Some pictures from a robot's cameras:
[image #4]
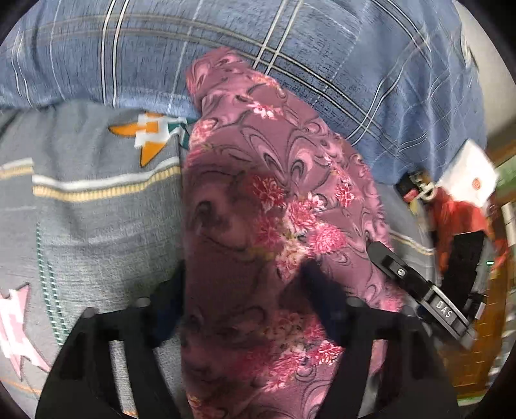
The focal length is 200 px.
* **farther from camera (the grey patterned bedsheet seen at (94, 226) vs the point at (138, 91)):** The point at (138, 91)
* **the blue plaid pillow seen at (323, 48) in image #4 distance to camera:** 15.7 cm
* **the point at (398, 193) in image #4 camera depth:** 36.8 cm
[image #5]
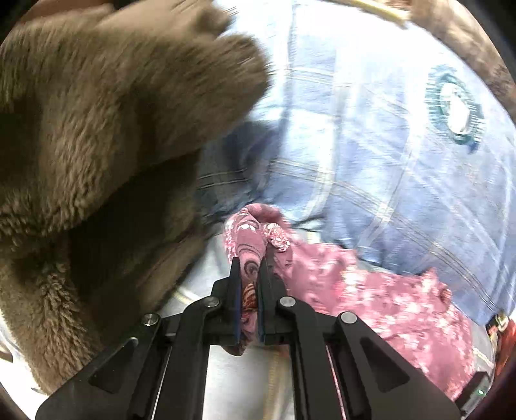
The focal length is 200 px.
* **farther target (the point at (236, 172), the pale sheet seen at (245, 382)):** The point at (236, 172)
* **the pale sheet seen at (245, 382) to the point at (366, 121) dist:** 34.3 cm
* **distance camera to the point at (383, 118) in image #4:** 22.8 cm
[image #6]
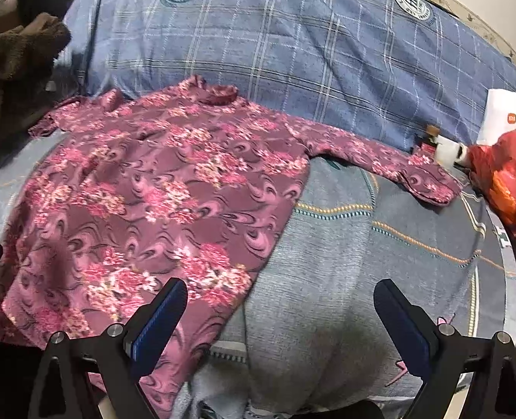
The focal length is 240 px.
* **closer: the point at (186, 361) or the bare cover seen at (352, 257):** The point at (186, 361)
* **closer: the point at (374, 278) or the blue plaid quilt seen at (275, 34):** The point at (374, 278)
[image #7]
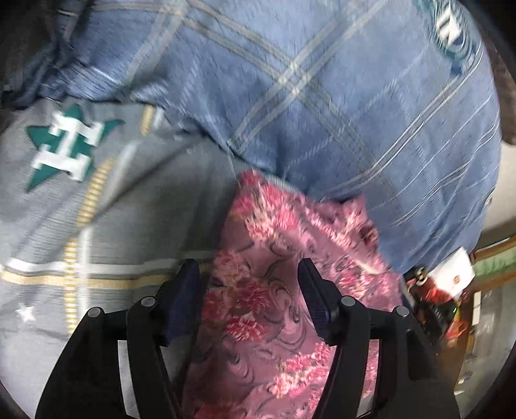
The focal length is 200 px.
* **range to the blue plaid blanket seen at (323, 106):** 14.6 cm
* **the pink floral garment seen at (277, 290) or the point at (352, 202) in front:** The pink floral garment seen at (277, 290)
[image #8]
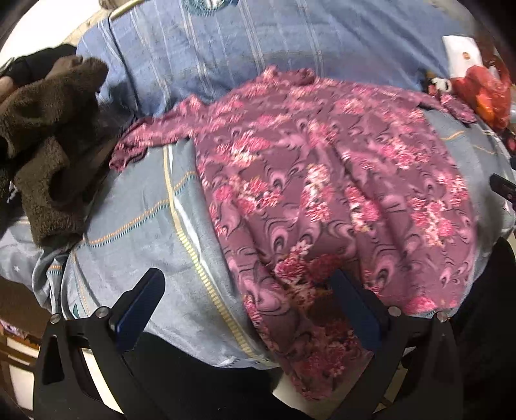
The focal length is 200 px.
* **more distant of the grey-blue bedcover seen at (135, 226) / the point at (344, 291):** The grey-blue bedcover seen at (135, 226)
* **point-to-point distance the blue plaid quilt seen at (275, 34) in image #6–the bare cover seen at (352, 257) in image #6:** 44.8 cm
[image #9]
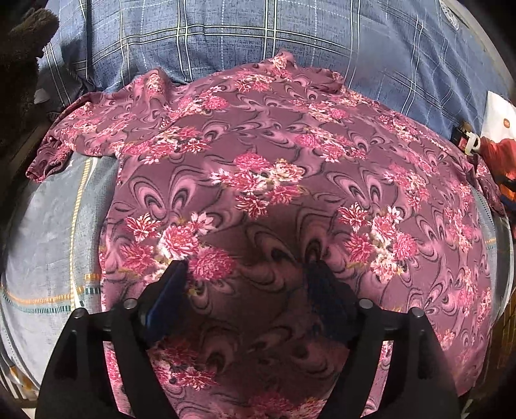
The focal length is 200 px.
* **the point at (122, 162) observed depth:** 14.1 cm
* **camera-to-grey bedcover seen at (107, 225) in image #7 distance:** 10.6 cm
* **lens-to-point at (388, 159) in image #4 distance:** 29.7 cm
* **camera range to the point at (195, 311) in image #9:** 9.4 cm
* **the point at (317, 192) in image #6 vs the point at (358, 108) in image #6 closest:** The point at (317, 192) in image #6
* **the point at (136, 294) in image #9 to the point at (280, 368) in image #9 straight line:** 8.9 cm
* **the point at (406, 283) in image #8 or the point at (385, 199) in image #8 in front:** The point at (406, 283) in image #8
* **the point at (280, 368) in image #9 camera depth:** 8.1 cm
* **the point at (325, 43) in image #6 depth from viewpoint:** 37.5 cm
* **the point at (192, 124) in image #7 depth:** 15.5 cm
